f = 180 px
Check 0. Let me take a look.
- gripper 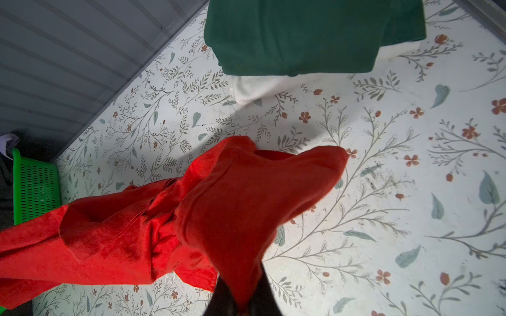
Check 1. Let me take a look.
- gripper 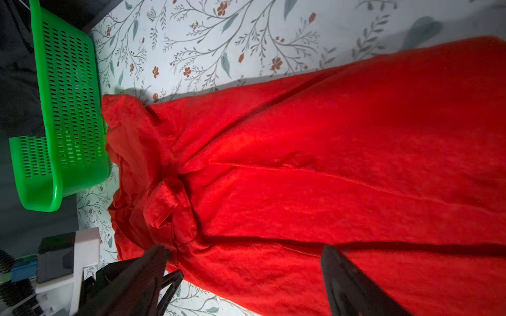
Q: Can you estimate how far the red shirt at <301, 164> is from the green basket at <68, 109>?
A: Around 41.7 cm
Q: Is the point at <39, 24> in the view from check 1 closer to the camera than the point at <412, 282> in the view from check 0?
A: No
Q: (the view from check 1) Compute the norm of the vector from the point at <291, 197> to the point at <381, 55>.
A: Around 14.6 cm
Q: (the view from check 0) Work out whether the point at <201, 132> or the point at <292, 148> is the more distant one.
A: The point at <201, 132>
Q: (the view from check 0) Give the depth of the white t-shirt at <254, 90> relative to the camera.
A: Around 28.1 cm
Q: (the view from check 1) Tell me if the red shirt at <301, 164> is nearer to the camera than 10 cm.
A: No
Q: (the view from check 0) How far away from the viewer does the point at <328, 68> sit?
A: Around 21.2 cm
